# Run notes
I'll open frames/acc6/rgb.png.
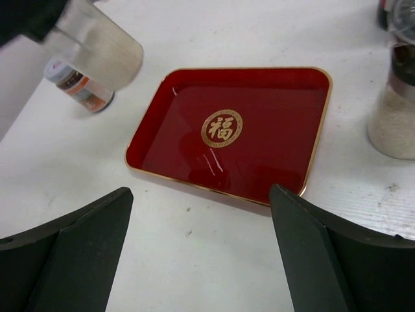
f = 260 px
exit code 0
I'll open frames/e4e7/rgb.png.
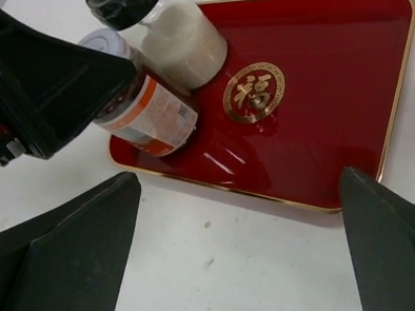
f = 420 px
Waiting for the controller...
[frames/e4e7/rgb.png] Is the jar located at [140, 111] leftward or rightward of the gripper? left
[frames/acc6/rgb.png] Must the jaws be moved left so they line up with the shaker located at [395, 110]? no
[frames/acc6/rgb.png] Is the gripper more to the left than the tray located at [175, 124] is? no
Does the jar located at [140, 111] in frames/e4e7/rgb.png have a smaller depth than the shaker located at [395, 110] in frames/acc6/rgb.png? no
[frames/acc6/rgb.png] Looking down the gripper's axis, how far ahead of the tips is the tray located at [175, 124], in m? about 0.19 m
